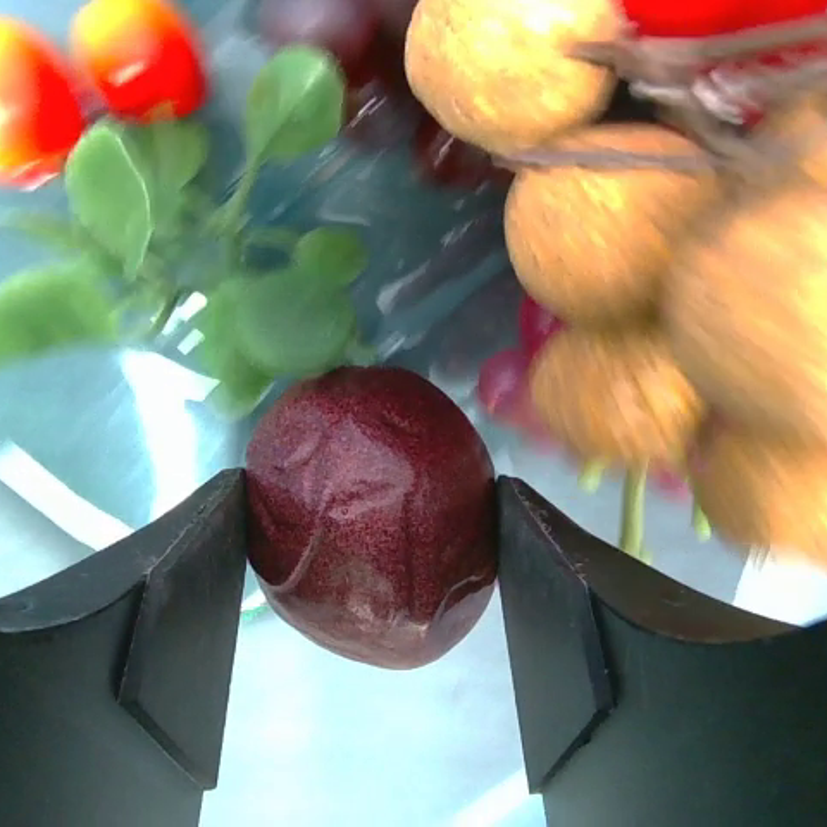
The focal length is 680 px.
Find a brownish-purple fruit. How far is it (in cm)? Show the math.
Position in the image: (371, 474)
Opposite edges: (368, 367), (376, 663)
Span in pixels = √((376 - 368)² + (663 - 367)²) = 296 px
Physical span ≈ 5.6 cm
Depth = focal length × physical span / span in pixels = 680 × 5.6 / 296 = 12.9 cm
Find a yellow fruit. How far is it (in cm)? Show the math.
Position in the image: (493, 76)
Opposite edges: (409, 77), (612, 77)
Span in pixels = 612 - 409 = 203 px
Physical span ≈ 2.8 cm
Depth = focal length × physical span / span in pixels = 680 × 2.8 / 203 = 9.4 cm
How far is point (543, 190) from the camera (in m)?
0.091
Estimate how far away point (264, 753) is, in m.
0.090
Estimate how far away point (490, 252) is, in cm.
17.2
